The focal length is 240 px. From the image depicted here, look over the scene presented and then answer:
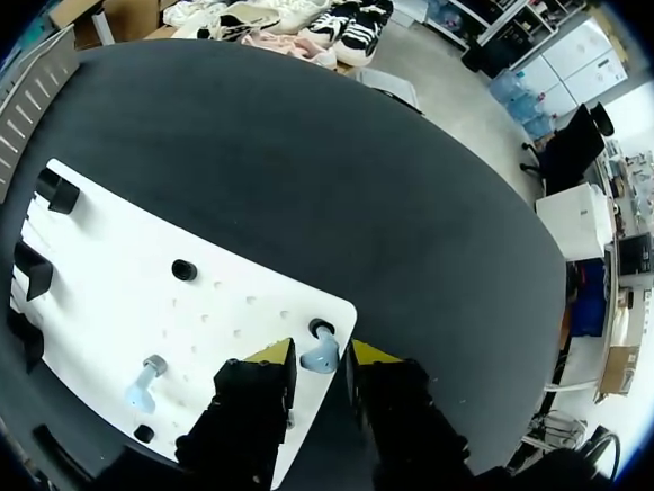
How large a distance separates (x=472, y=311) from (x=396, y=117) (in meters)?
0.179

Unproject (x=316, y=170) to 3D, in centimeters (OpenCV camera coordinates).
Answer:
(-0.7, -5.0, 15.2)

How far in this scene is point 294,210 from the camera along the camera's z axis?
144 mm

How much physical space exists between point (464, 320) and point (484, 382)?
0.081m

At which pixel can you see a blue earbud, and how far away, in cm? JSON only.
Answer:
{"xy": [320, 357], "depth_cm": 8.3}

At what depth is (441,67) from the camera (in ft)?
4.823

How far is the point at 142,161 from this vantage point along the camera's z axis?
12.3cm

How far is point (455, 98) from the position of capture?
1.401 metres

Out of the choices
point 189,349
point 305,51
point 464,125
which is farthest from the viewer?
point 464,125

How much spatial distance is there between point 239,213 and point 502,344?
26.1 cm

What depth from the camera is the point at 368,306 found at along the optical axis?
0.146 metres

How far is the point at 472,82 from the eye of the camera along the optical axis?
1.565m

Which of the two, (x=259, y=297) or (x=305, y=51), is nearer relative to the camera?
(x=259, y=297)

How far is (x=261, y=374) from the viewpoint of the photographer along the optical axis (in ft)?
0.250

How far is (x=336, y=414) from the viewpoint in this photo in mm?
127

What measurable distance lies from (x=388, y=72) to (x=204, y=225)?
1678mm

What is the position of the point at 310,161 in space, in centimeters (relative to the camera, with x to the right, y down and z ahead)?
(-1.1, -5.6, 15.2)

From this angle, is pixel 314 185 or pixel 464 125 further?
pixel 464 125
